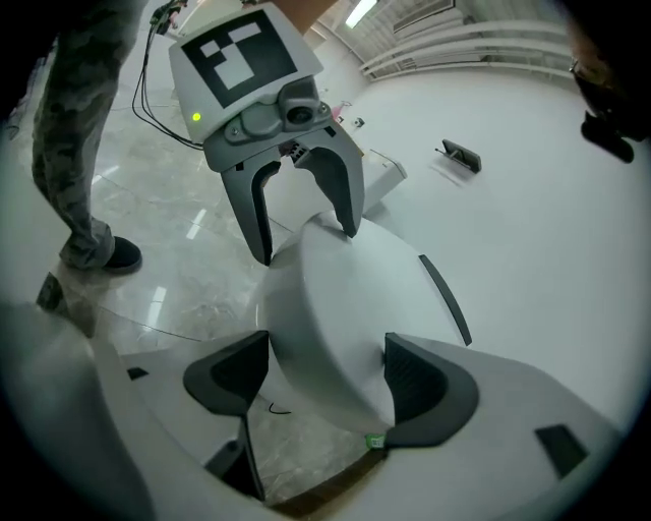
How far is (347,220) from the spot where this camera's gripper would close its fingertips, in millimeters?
104

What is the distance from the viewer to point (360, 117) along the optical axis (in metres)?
1.94

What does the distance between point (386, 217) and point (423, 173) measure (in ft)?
1.29

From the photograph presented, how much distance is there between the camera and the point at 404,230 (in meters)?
0.81

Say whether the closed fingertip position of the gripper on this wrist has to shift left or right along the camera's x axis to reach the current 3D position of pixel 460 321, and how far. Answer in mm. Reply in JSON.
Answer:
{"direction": "right", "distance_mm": 378}

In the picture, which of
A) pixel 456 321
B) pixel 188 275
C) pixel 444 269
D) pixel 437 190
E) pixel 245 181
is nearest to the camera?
pixel 245 181

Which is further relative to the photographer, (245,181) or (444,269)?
(444,269)

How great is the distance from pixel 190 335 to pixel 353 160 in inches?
21.43

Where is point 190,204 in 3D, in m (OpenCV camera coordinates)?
(-0.582, -0.234, 0.534)

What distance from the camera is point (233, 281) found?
0.53 meters

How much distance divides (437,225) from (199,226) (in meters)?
1.10

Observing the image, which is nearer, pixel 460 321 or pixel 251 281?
pixel 460 321

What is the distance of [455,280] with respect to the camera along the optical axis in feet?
1.75

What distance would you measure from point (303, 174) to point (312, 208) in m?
0.20

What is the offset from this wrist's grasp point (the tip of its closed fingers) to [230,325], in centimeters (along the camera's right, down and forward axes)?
(-29.3, 16.7, 32.5)

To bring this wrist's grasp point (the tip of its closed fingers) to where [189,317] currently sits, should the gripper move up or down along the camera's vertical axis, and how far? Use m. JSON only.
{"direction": "down", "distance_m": 0.125}

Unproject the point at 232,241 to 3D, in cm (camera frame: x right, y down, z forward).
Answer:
(-39.6, -6.8, 61.5)

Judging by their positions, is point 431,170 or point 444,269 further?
point 431,170

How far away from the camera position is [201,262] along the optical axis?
1.532 feet

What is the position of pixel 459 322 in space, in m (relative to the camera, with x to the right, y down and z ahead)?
(0.366, 0.174, 0.315)

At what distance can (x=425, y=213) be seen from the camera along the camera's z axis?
2.426 ft

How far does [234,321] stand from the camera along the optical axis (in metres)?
0.45

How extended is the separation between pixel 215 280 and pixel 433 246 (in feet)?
3.09

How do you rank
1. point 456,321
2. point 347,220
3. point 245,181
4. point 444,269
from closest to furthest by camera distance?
point 245,181, point 347,220, point 456,321, point 444,269

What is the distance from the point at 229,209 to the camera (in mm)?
698

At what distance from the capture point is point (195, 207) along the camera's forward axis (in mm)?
550
